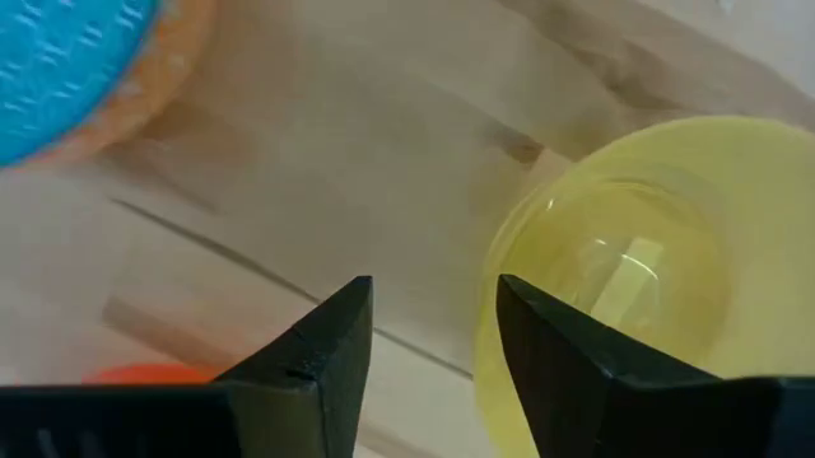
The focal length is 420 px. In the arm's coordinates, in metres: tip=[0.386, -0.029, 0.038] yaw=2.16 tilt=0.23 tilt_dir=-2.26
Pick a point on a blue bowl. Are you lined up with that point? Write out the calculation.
Blue bowl: pixel (71, 40)
Where the gripper would land: (441, 264)
Gap right in the image ≈ -0.081 m
Gap up in the image ≈ 0.062 m
Image right, in the arm's axes = (cos(yaw), sin(yaw)) = (cos(2.16), sin(2.16)) = (-0.556, 0.831)
Image up, in the arm's axes = (-sin(yaw), cos(yaw)) = (-0.831, -0.556)
Move = gap right · image right + gap up · image up = -0.081 · (-0.556, 0.831) + 0.062 · (-0.831, -0.556) = (-0.006, -0.102) m
New position = tip + move = (0.386, -0.029) + (-0.006, -0.102) = (0.380, -0.131) m
Length of the move = √((-0.006)² + (-0.102)²) = 0.102 m
Lined up (within 0.02 m)? 0.102 ≥ 0.02, so no
